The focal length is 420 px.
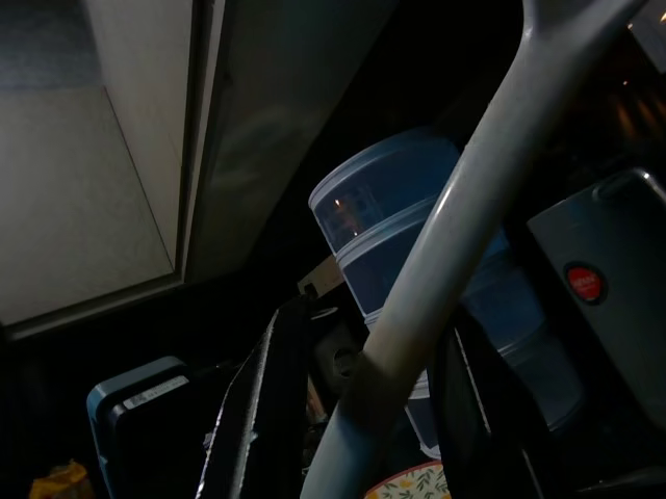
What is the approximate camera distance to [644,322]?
0.379 metres

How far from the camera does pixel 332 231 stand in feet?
1.910

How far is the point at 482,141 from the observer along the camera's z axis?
0.085m

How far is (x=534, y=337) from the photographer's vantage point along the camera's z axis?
1.635ft

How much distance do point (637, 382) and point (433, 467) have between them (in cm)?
22.6

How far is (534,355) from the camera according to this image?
490 mm

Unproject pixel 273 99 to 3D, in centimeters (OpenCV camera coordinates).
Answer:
(-9.8, -21.9, 64.2)

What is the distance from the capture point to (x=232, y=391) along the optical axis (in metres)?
0.073

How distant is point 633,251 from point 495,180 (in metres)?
0.377

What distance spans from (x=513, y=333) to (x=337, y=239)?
0.254 m

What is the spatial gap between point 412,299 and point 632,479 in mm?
414

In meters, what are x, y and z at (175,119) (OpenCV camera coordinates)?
(-0.281, -0.213, 0.723)

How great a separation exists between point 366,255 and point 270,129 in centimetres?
31.1

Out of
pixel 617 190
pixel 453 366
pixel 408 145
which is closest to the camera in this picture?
pixel 453 366

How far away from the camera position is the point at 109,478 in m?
0.180

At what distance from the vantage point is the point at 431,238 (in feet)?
0.288

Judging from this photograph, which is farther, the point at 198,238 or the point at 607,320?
the point at 198,238

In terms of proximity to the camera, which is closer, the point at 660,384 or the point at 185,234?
the point at 660,384

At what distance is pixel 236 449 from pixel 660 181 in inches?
13.32

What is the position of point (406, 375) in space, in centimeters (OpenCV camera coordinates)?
(1.4, 2.8, 8.5)

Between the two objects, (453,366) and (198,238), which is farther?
(198,238)

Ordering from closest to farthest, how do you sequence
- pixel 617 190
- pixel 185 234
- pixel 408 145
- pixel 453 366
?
1. pixel 453 366
2. pixel 617 190
3. pixel 408 145
4. pixel 185 234

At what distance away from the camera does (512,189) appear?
0.272ft
